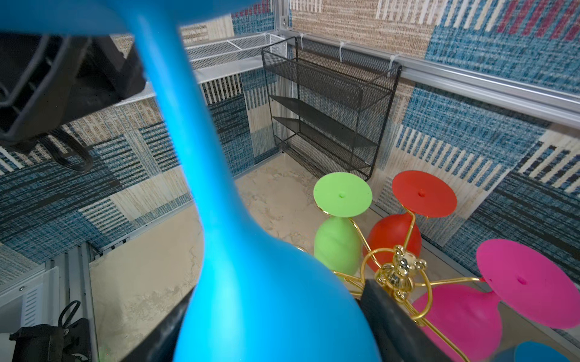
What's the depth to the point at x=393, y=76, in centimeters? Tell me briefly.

Relative to the camera, the point at x=393, y=76 sits at a depth of 41.6 cm.

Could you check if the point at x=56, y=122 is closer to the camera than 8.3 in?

yes

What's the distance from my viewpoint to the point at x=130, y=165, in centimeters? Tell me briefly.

In camera coordinates, the point at x=130, y=165 has a depth of 56.7 cm.

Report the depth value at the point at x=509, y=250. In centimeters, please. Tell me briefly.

From the lens, the point at x=509, y=250 is about 20.7 cm away.

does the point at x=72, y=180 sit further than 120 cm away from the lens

no

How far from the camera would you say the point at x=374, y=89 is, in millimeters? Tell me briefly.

Looking through the camera, the point at x=374, y=89 is about 430 mm away.

